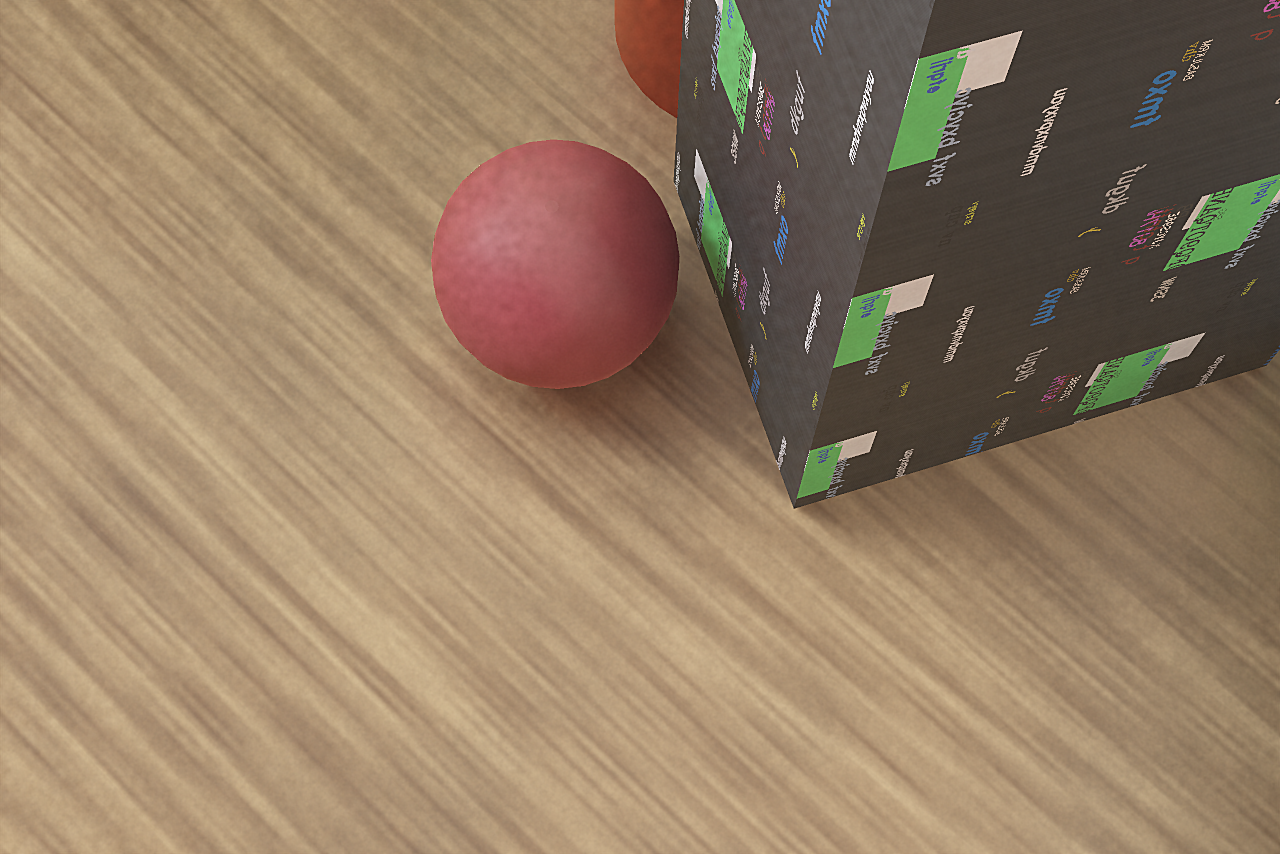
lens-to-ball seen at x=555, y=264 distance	11.0 in
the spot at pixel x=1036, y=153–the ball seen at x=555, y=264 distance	3.6 in
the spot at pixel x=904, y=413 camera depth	11.0 in
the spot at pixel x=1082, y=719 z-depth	11.6 in
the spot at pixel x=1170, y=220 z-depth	9.4 in
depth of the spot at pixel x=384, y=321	12.5 in
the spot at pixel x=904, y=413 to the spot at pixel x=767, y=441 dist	1.5 in
